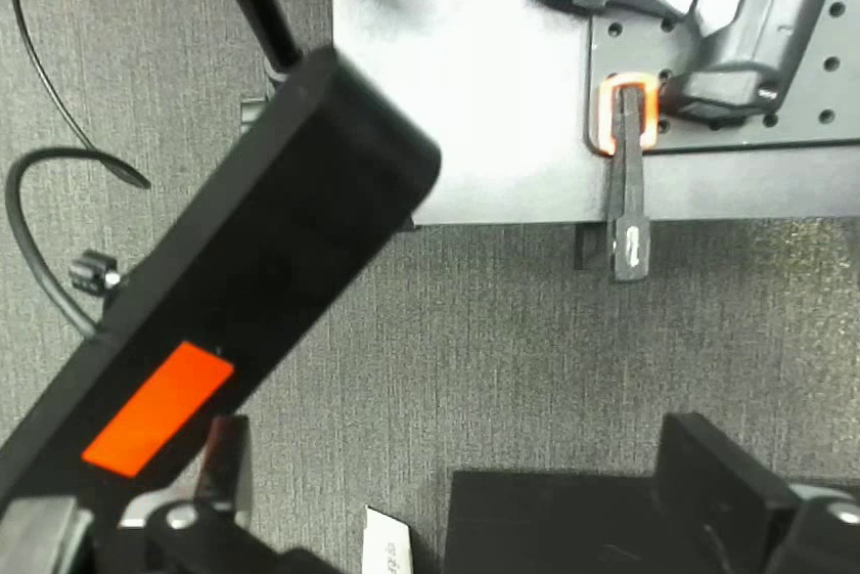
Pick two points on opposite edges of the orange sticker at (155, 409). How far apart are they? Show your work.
Actual size ≈ 1.3 cm
Edges: (137, 392), (177, 430)
Apparent size = √((177 − 137)² + (430 − 392)²) = 55 px
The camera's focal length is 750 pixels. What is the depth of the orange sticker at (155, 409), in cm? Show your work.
Depth = focal length × actual size ÷ apparent size = 750 × 1.3 ÷ 55 = 17.7 cm
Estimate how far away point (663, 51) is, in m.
0.395
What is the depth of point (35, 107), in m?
1.283
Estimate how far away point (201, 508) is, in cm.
11.7
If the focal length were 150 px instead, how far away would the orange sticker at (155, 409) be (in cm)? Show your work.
Depth = focal length × actual size ÷ apparent size = 150 × 1.3 ÷ 55 = 3.5 cm
